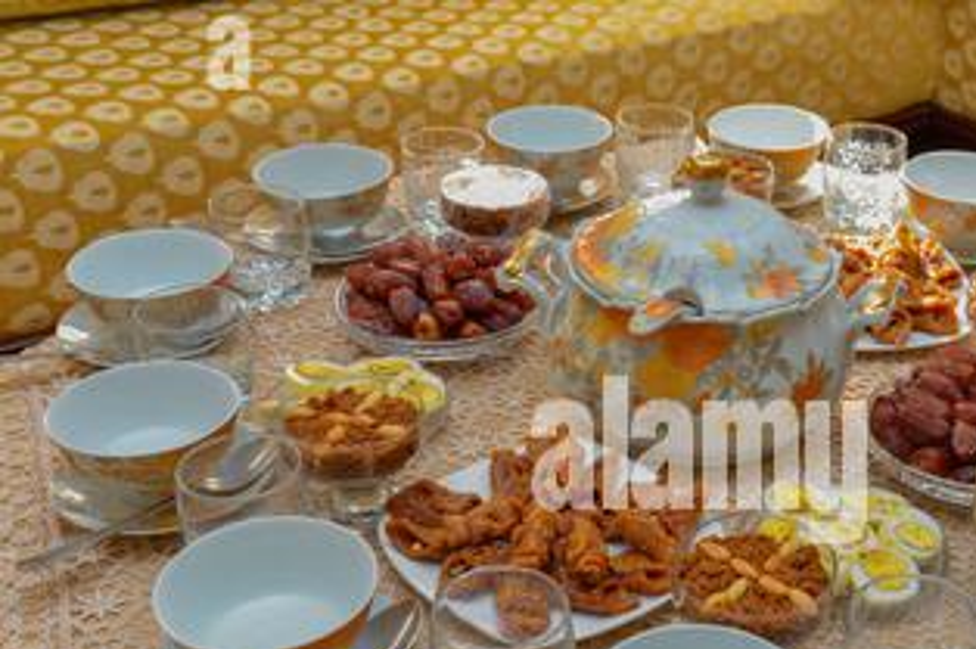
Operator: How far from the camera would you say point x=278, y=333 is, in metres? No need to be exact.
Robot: Depth: 1.5 m.
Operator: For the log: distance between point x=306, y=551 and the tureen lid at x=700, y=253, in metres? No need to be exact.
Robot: My estimate is 0.3 m.
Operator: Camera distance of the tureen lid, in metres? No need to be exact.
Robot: The camera is 1.3 m from the tureen lid.
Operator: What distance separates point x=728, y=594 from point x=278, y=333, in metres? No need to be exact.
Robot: approx 0.4 m
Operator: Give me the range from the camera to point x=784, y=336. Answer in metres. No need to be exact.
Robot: Roughly 1.3 m.
